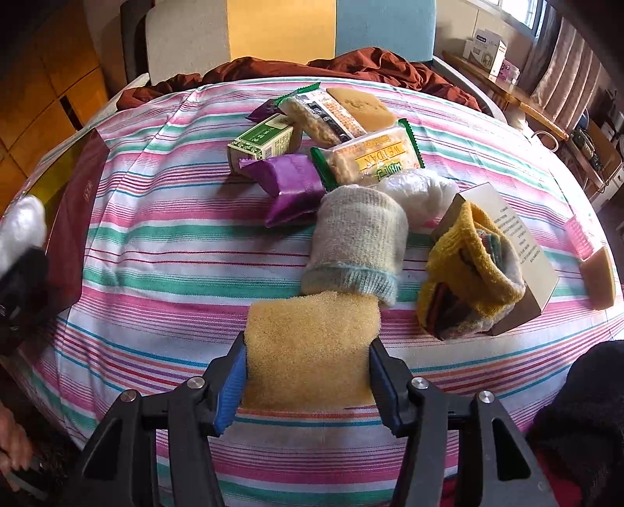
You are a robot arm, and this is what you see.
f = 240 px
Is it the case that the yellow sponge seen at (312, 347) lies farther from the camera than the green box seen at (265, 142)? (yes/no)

no

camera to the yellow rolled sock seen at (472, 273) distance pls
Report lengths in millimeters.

99 mm

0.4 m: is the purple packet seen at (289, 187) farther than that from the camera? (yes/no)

no

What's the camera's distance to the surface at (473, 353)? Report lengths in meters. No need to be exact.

0.13 m

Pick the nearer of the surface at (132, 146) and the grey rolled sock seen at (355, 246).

the grey rolled sock seen at (355, 246)

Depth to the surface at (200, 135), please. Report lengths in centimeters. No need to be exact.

23 cm

